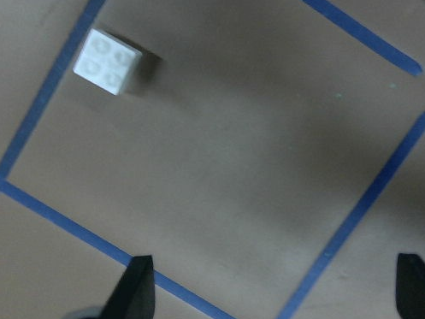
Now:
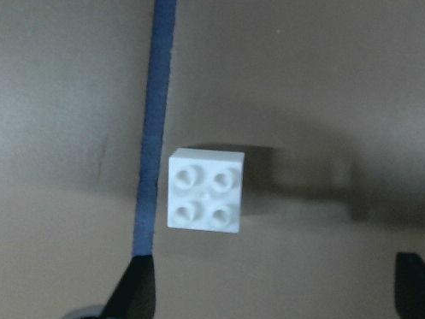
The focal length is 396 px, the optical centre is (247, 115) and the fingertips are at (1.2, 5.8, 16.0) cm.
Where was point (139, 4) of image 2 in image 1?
out of view
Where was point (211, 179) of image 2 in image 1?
[113, 54]
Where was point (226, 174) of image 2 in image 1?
[122, 55]
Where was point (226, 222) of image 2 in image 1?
[110, 84]
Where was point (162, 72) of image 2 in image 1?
out of view
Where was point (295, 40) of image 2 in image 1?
out of view
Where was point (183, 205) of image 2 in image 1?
[88, 62]
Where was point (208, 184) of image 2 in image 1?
[109, 56]
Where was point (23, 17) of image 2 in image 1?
out of view
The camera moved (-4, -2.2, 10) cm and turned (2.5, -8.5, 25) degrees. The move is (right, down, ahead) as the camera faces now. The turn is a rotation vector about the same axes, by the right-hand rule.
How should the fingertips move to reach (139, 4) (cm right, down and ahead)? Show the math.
Match in image 1: out of view, so can't triangulate
Depth by eye: about 17.3 cm
Right of the camera = (x - centre x) * depth / focal length = (139 - 247) * 17.3 / 396 = -4.7 cm
Down from the camera = (y - centre y) * depth / focal length = (4 - 115) * 17.3 / 396 = -4.8 cm
Offset = (right, down, depth) - fingertips = (-4.7, -4.8, 17.3) - (1.2, 5.8, 16.0) = (-5.9, -10.6, 1.3) cm
Would the fingertips close on that exact spot? no
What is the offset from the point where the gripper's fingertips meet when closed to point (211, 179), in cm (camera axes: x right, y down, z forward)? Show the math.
Match in image 1: (113, 54)
Lens distortion: small
Without the rotation = (113, 54) rotated by (-2.5, 8.5, -25) degrees = (166, 120)
Parallax in y = 120 - 179 = -59 px
Pixels from centre = 120 - 115 = 5 px
Depth = (focal length * move down - pixels from centre * move ahead) / parallax = (396 * (-2.2) - 5 * 10) / (-59) = (-871.2 - 50) / (-59) = -921.2 / (-59) = 15.6 cm
Right of the camera = (x - centre x) * depth / focal length = (211 - 247) * 15.6 / 396 = -1.4 cm
Down from the camera = (y - centre y) * depth / focal length = (179 - 115) * 15.6 / 396 = 2.5 cm
Offset = (right, down, depth) - fingertips = (-1.4, 2.5, 15.6) - (1.2, 5.8, 16.0) = (-2.6, -3.3, -0.4) cm
Would the fingertips close on that exact spot? no
